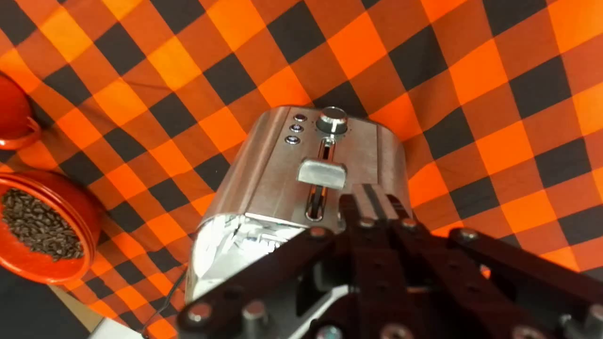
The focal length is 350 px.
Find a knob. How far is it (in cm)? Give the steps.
Position in the image: (333, 120)
Edges: (316, 121), (347, 121)
Apparent size = 347 − 316 = 31 px
Real size ≈ 2.5 cm
Depth = focal length × real size ÷ apparent size = 350 × 2.5 ÷ 31 = 28.2 cm
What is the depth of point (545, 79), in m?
0.29
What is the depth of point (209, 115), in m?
0.36
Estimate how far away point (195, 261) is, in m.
0.22
